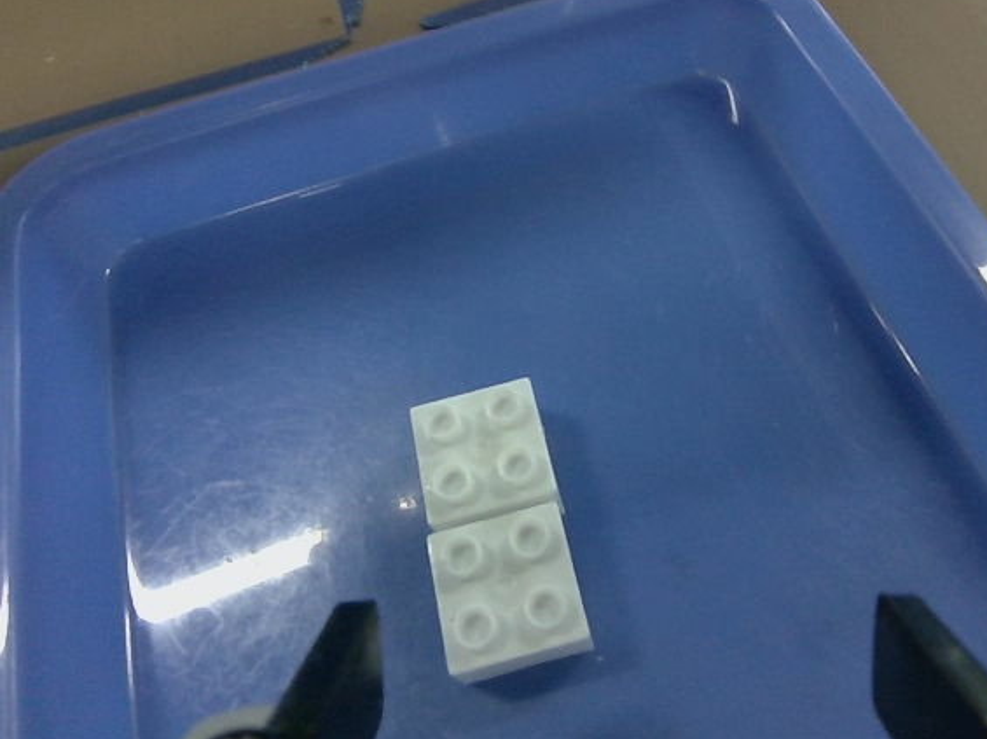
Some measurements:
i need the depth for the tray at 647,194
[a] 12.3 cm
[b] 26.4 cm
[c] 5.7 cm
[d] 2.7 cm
b

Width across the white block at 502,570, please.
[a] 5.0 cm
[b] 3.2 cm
b

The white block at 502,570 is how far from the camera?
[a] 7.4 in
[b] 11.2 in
a

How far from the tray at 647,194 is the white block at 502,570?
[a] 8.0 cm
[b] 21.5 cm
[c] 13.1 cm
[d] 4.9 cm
c

